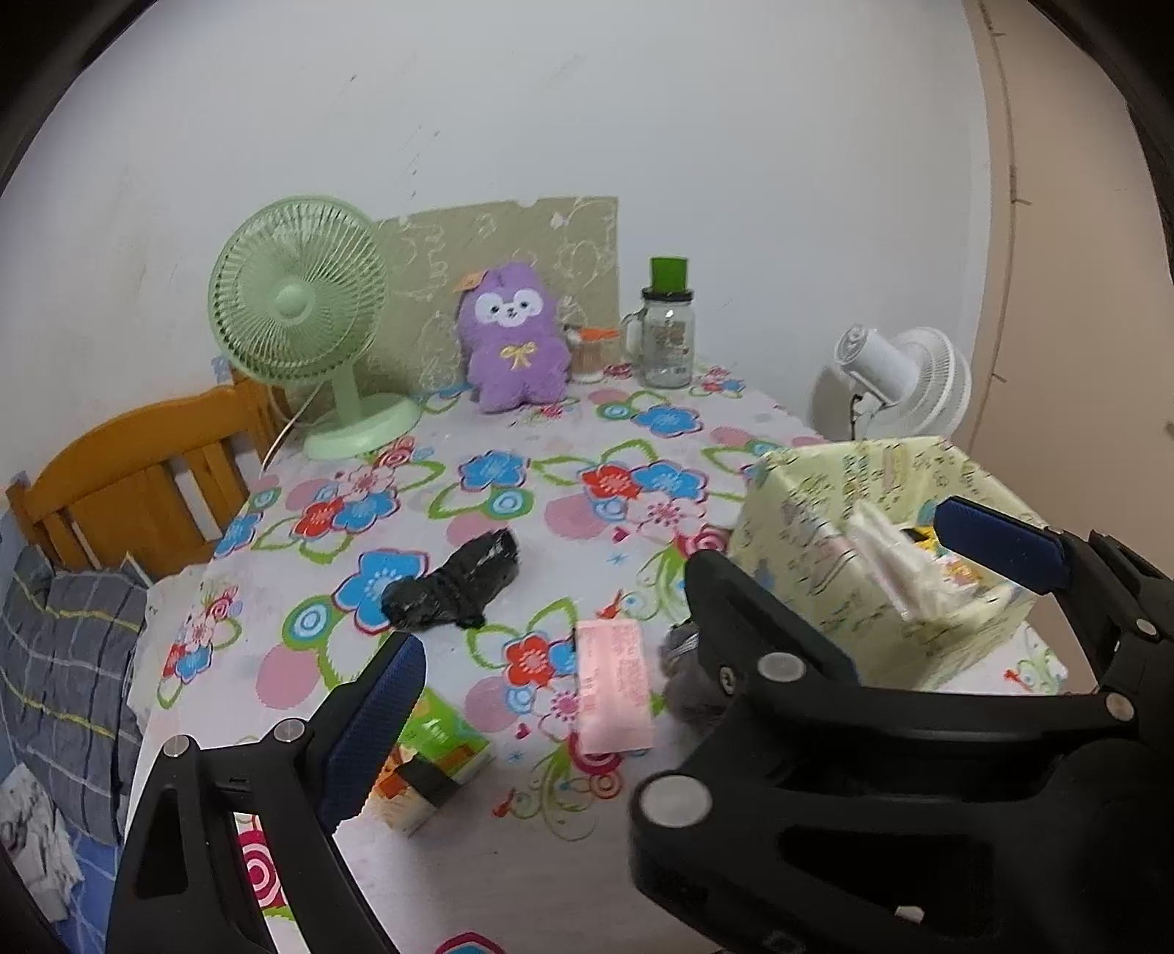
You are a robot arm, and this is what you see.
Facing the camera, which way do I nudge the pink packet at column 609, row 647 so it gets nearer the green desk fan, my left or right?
Right.
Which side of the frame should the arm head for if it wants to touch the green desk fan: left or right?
Left.
